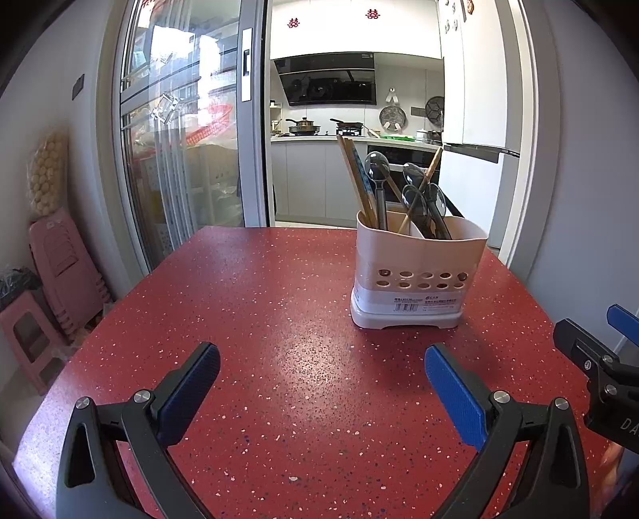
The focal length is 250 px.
[INFO] the spot at (181, 427) distance from viewpoint: 64 mm
[INFO] pixel of the utensil caddy: (419, 275)
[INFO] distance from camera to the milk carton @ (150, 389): not found
[INFO] the red table @ (255, 303) distance to camera: 348 mm
